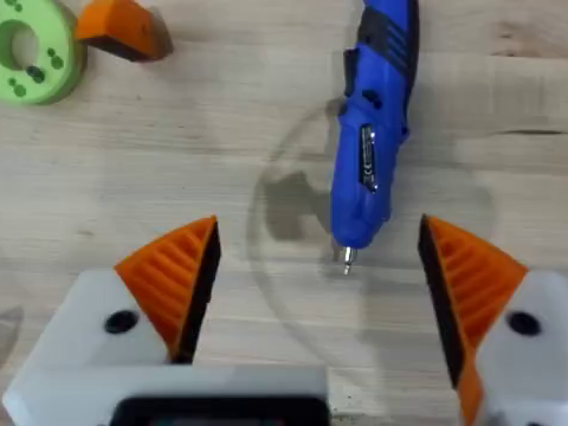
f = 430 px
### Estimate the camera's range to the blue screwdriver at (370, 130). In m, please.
Roughly 0.311m.

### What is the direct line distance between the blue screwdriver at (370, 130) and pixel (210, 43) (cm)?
Roughly 15.1cm in a straight line.

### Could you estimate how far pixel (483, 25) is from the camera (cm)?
Looks like 32.9cm.

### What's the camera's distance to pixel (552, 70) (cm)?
Maybe 32.9cm.

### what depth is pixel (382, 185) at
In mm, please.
318mm or so.

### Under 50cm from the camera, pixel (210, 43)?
yes

